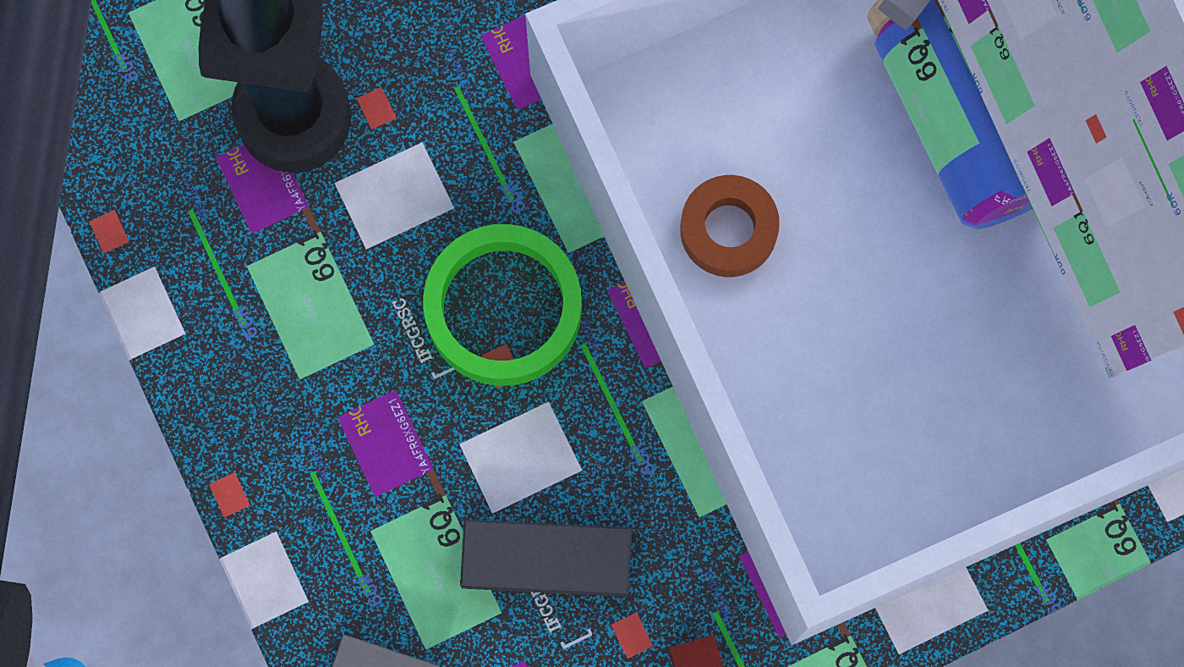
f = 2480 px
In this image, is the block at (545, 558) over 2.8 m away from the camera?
No
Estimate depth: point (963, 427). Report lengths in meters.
Approx. 1.55 m
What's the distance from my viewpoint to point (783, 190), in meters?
Approx. 1.58 m
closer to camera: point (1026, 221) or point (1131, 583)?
Point (1026, 221)
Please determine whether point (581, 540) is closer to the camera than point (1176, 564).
Yes
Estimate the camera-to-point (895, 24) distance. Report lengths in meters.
Approx. 1.53 m
